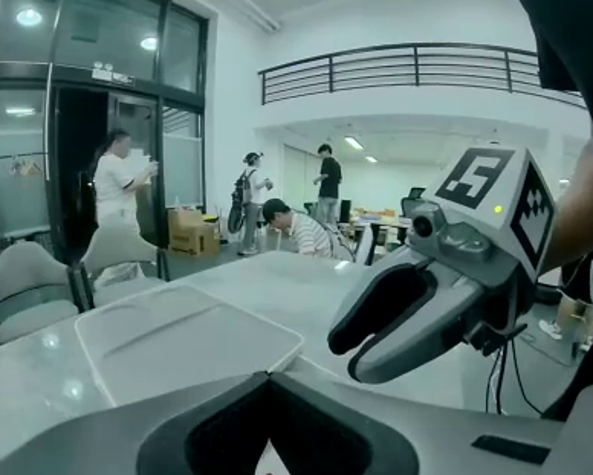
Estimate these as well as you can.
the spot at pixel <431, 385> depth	0.290 m
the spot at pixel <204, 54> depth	3.823 m
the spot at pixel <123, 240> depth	1.298 m
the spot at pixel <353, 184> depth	7.758 m
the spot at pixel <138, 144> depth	3.070 m
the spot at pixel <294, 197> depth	7.294 m
